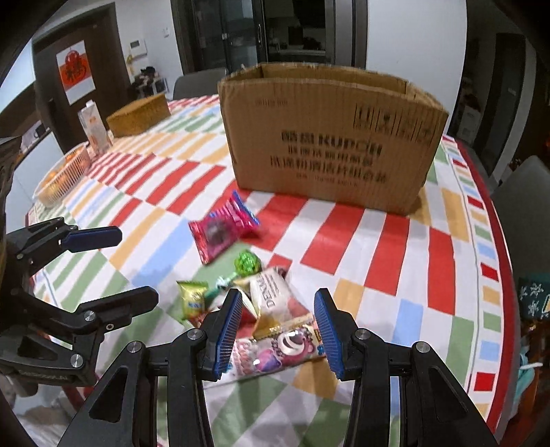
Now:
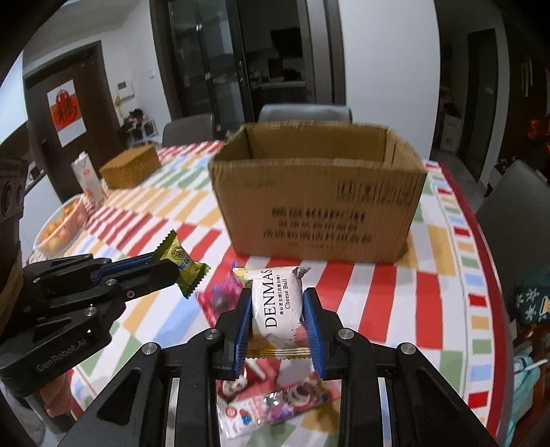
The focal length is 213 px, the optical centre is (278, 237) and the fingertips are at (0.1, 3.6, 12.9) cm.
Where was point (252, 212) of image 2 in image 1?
[261, 135]
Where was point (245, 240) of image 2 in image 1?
[250, 168]
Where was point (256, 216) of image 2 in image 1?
[265, 139]
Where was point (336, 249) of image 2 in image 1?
[347, 186]
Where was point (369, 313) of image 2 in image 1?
[379, 259]
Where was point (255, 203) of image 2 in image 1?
[265, 124]
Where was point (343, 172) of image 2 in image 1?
[361, 96]
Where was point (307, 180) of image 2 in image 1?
[322, 101]
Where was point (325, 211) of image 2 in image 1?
[339, 140]
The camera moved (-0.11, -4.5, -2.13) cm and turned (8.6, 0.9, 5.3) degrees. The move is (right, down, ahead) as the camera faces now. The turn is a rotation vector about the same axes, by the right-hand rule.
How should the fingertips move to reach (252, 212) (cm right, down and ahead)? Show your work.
In image 1: (261, 135)
Lens distortion: too large to triangulate
Depth ≈ 24.2 cm
Right of the camera = (x - centre x) · depth / focal length = (252 - 278) · 24.2 / 213 = -3.0 cm
Down from the camera = (y - centre y) · depth / focal length = (212 - 237) · 24.2 / 213 = -2.8 cm
From the fingertips = (right, down, depth) - fingertips = (-3.0, -2.8, 24.2) - (0.1, 3.6, 12.9) = (-3.1, -6.4, 11.3) cm
Would the fingertips close on that exact spot? no
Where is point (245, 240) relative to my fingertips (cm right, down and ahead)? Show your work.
In image 1: (250, 168)
Lens distortion: too large to triangulate
Depth ≈ 28.3 cm
Right of the camera = (x - centre x) · depth / focal length = (245 - 278) · 28.3 / 213 = -4.4 cm
Down from the camera = (y - centre y) · depth / focal length = (240 - 237) · 28.3 / 213 = 0.4 cm
From the fingertips = (right, down, depth) - fingertips = (-4.4, 0.4, 28.3) - (0.1, 3.6, 12.9) = (-4.5, -3.2, 15.4) cm
Would the fingertips close on that exact spot? no
